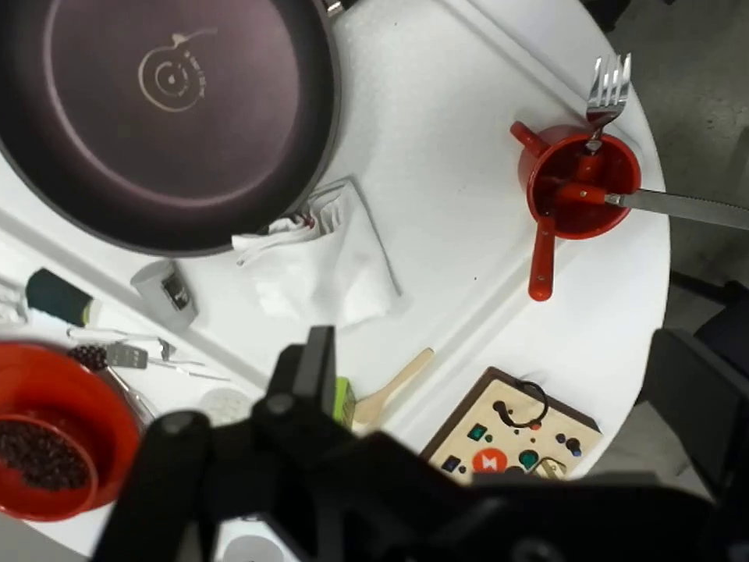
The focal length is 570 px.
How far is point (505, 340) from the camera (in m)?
0.618
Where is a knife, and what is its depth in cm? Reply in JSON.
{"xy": [701, 212], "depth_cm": 42.8}
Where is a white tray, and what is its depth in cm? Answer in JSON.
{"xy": [450, 171], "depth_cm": 54.6}
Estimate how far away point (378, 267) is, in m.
0.566
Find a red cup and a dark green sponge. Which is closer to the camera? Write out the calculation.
Red cup: pixel (624, 167), depth ~ 46.6 cm
Dark green sponge: pixel (55, 297), depth ~ 61.7 cm
Compare the depths: 46.6 < 61.7
Closer to the camera: red cup
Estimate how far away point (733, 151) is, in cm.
125.2
